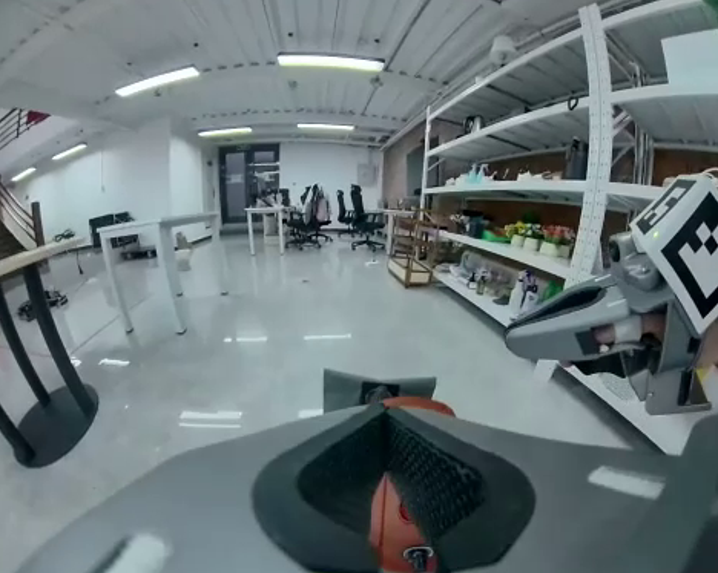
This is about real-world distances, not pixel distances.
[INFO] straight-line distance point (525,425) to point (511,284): 149.7 cm
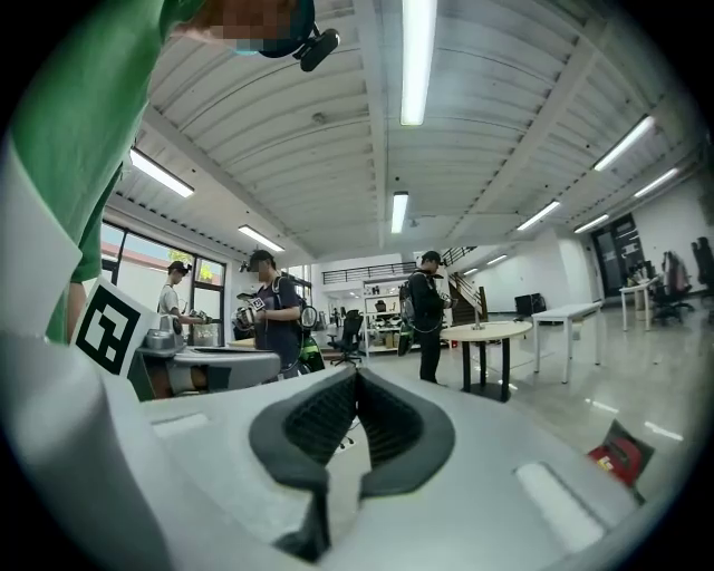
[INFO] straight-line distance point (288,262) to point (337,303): 180.0 cm
